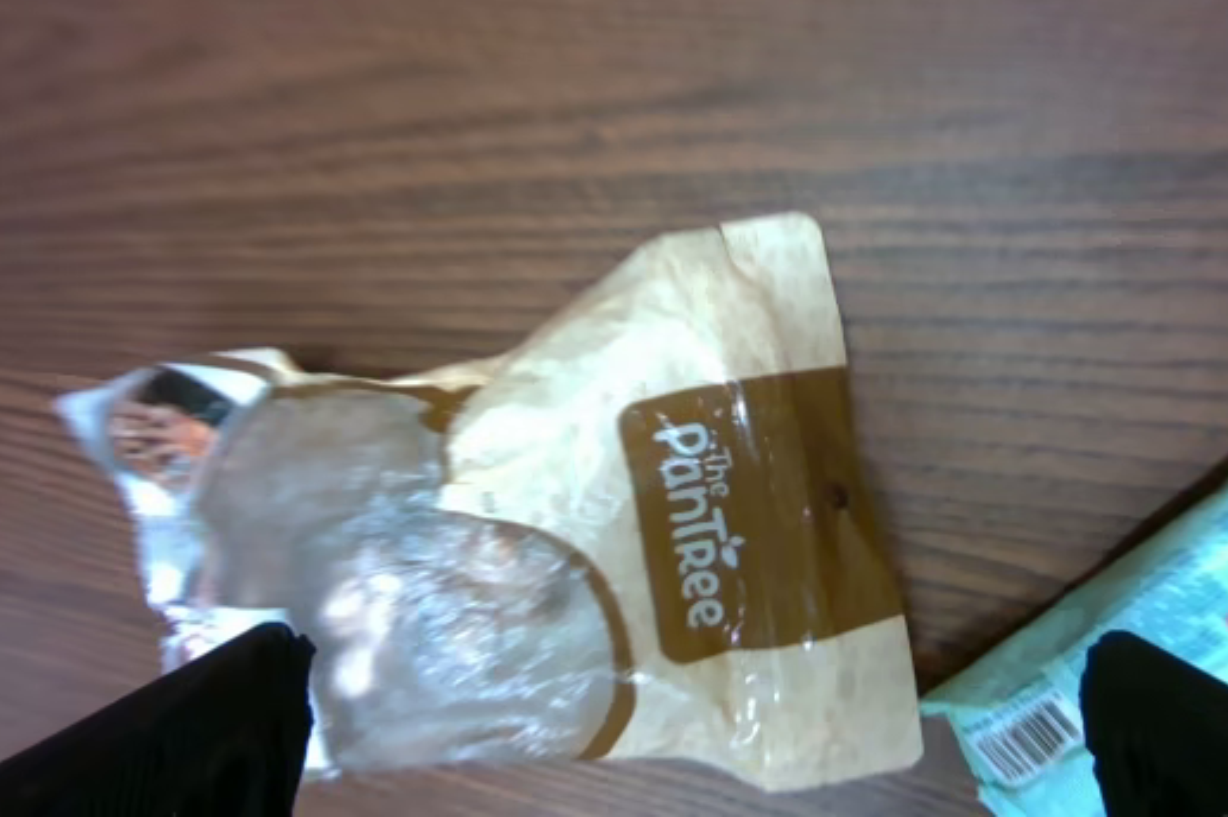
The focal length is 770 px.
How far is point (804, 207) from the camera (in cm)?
21.9
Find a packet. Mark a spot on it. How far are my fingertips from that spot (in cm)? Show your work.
Where the fingertips would meet: pixel (713, 669), depth ≈ 9.5 cm
Packet: pixel (549, 528), depth ≈ 20.1 cm
Forward = object depth − fingertip depth = 20.1 − 9.5 = 10.6 cm
Right of the fingertips ≈ -4.3 cm
Down from the fingertips ≈ 0.2 cm
Total distance = √(forward² + right² + down²) = √(10.6² + (-4.3)² + 0.2²) = 11.4 cm
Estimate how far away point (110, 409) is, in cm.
21.9
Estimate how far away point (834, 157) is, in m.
0.217
